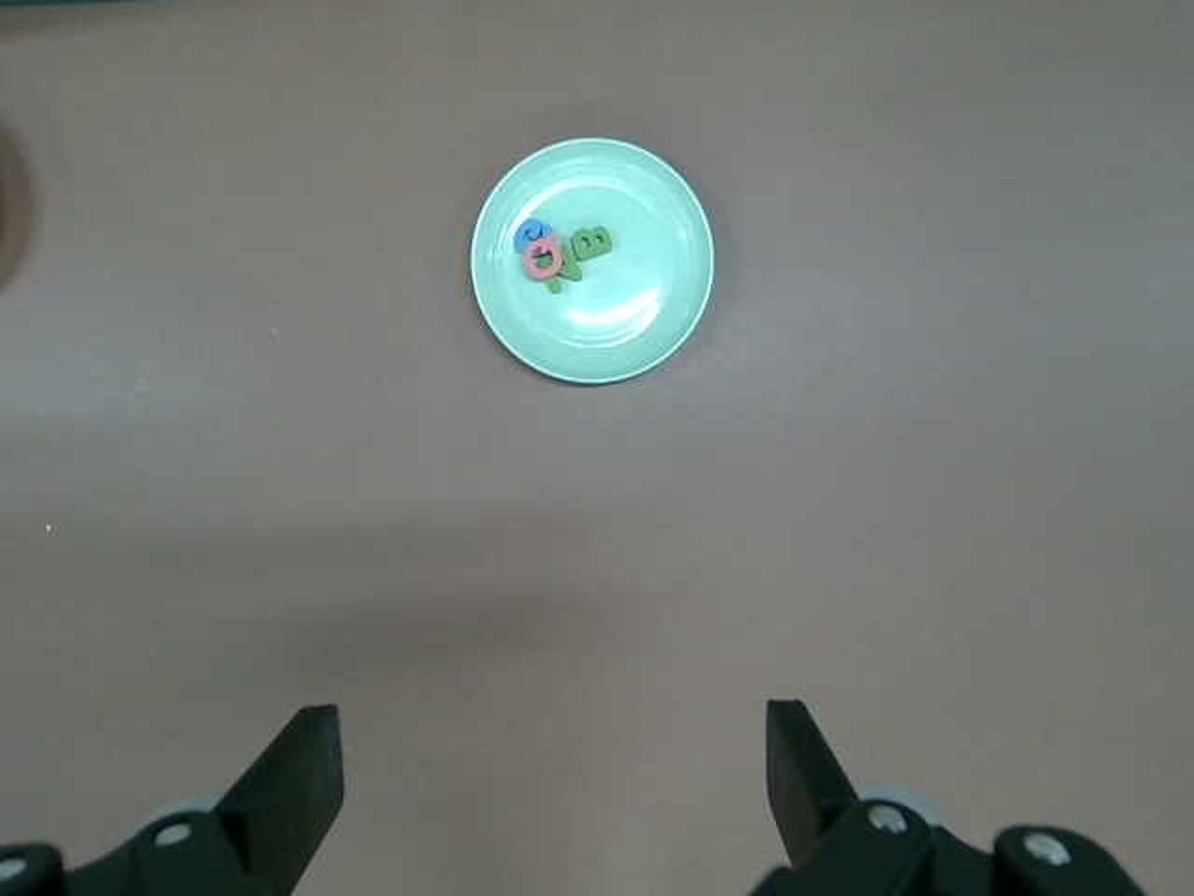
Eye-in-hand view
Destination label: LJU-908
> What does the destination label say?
The destination label says LJU-908.
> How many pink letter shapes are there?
Just one
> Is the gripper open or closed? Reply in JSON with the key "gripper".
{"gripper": "open"}
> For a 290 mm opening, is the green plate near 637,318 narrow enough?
Yes.
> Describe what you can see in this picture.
A round, pale green plate sits on a plain greyish-brown surface, with a few small colourful letter shapes on it in blue, pink and green. Two black gripper fingers reach in from the bottom corners. Parts of other things just show at the left edge and in the top left corner.
